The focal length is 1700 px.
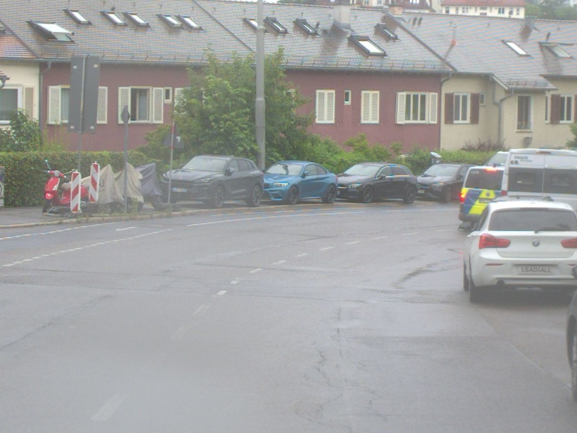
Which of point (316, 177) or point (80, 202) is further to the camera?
point (316, 177)

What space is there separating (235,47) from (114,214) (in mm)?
27550

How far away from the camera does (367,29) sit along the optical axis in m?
79.3

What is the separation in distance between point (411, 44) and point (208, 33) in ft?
40.2

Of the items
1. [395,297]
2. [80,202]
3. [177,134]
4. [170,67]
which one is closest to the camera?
[395,297]

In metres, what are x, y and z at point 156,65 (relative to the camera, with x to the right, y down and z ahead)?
(-5.28, -5.98, 67.82)

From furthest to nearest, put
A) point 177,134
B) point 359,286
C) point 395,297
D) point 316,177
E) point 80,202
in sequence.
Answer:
point 177,134 > point 316,177 > point 80,202 > point 359,286 > point 395,297

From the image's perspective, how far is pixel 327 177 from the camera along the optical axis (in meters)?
57.1

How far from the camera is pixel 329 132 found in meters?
62.2

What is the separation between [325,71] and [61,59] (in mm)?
14434

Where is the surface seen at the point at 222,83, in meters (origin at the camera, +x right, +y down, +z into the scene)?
(-2.47, -4.92, 63.39)

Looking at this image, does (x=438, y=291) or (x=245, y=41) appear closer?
(x=438, y=291)

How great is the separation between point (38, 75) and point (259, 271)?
121 ft

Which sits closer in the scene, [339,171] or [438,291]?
[438,291]

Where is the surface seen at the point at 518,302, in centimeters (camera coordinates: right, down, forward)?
(320, 119, 2361)

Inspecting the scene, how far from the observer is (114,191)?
45.0 meters

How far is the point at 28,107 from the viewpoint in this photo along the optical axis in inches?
2449

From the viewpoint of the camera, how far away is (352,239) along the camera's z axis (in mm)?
40920

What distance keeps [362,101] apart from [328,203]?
20139 mm

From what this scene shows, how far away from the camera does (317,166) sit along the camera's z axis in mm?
57078

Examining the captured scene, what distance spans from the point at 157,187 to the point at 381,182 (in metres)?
13.7

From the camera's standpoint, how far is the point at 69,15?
67.6m

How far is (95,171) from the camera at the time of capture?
1725 inches
